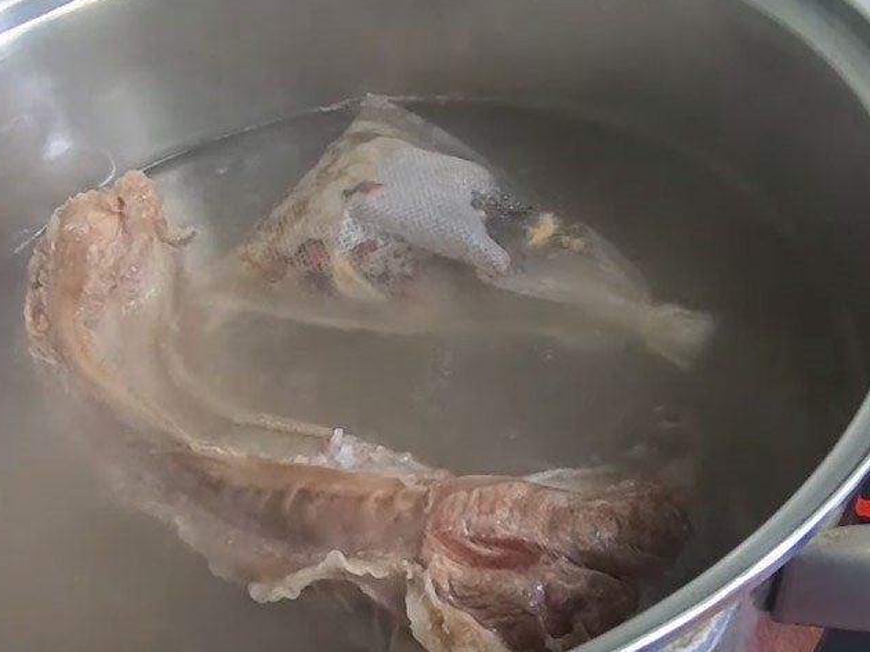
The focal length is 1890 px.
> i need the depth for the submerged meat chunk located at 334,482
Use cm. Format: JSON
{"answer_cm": 45.9}
